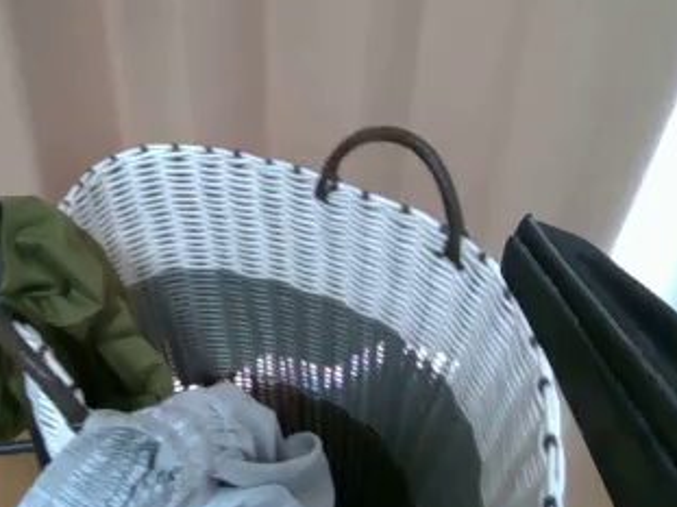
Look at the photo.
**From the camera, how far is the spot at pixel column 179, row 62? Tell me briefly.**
It's roughly 0.738 m from the lens.

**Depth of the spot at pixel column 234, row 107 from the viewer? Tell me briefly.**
I'd estimate 0.796 m.

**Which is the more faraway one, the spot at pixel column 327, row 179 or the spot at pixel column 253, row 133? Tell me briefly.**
Looks like the spot at pixel column 253, row 133.

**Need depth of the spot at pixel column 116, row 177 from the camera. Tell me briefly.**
Looks like 0.684 m.

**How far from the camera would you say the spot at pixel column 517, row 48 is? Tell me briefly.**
It's roughly 0.834 m from the lens.

